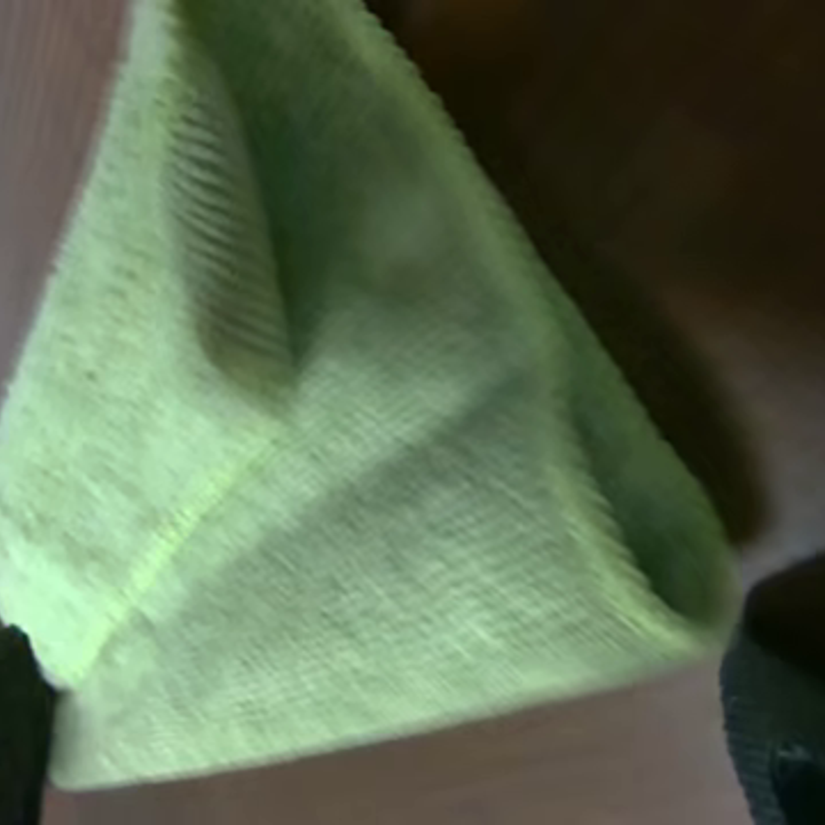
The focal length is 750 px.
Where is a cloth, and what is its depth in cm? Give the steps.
Pixel: (338, 530)
Edge pixels: (125, 58), (420, 730)
Size in pixels = √((420 - 125)² + (730 - 58)²) = 734 px
Real size ≈ 13.8 cm
Depth = focal length × real size / size in pixels = 750 × 13.8 / 734 = 14.1 cm
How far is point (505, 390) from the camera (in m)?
0.101
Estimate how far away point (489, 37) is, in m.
0.097
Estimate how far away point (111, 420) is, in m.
0.174
